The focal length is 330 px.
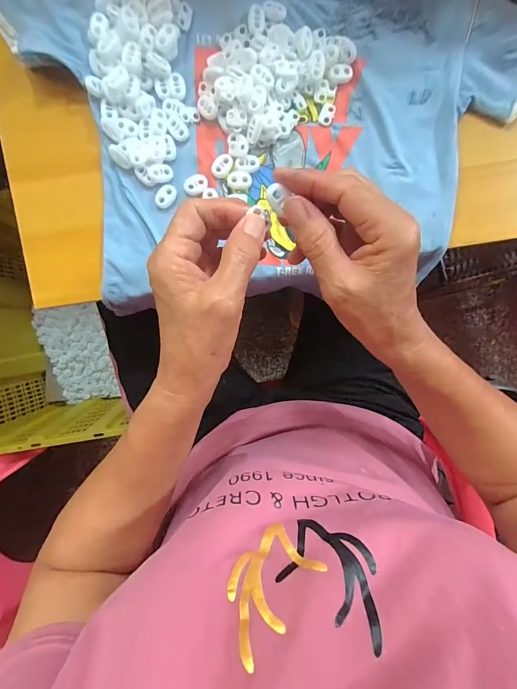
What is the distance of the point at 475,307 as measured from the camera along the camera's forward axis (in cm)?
84.9

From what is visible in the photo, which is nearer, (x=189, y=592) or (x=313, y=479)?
(x=189, y=592)

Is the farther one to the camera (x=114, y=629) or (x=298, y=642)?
(x=114, y=629)

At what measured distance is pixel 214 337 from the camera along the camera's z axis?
0.659 feet

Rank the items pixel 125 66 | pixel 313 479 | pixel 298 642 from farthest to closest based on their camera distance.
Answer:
pixel 125 66
pixel 313 479
pixel 298 642

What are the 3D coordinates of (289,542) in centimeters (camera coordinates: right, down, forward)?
(1.9, 11.9, 19.8)

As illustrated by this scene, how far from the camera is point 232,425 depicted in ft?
1.32

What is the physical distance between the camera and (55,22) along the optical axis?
0.29 metres

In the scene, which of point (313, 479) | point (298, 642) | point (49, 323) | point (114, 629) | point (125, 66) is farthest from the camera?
point (49, 323)

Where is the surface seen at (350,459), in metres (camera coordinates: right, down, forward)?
(0.088, 0.109, 0.312)

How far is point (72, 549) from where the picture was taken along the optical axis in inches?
10.10

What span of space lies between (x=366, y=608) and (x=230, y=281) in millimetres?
187

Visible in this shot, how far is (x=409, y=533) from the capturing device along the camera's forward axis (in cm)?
19.0

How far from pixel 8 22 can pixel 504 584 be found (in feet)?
1.82

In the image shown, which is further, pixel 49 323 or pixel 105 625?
pixel 49 323

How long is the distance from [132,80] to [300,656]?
0.42 m

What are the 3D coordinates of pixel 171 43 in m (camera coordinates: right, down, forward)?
(-0.077, -0.266, 0.291)

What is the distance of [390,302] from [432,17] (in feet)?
0.97

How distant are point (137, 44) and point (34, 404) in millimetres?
747

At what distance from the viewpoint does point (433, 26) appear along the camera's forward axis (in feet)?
0.99

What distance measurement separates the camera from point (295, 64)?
0.29m

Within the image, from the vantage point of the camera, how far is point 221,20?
299 millimetres

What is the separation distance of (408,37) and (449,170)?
126mm
